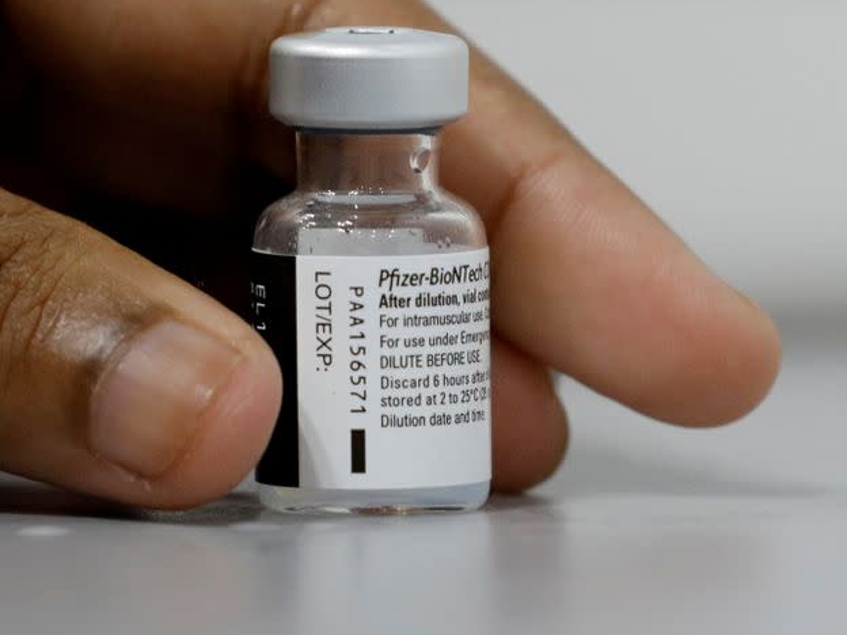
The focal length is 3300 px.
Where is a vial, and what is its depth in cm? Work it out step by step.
Position in the image: (372, 280)
Opposite edges: (364, 27), (380, 508)
Size in the image = sqrt((380 - 364)^2 + (508 - 27)^2) = 481 px
Real size: about 3.5 cm
Depth = focal length * real size / size in the image = 3300 * 3.5 / 481 = 24.0 cm
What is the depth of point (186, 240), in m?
0.291
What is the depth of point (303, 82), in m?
0.237
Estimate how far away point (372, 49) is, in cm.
23.6
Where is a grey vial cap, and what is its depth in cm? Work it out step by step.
Position in the image: (368, 79)
Opposite edges: (269, 79), (466, 78)
Size in the image = sqrt((466 - 269)^2 + (79 - 78)^2) = 197 px
Real size: about 1.4 cm
Depth = focal length * real size / size in the image = 3300 * 1.4 / 197 = 23.5 cm
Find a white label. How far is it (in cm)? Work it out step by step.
Position in the image: (392, 371)
Opposite edges: (390, 487), (398, 257)
Size in the image = sqrt((398 - 390)^2 + (487 - 257)^2) = 230 px
Real size: about 1.7 cm
Depth = focal length * real size / size in the image = 3300 * 1.7 / 230 = 24.4 cm
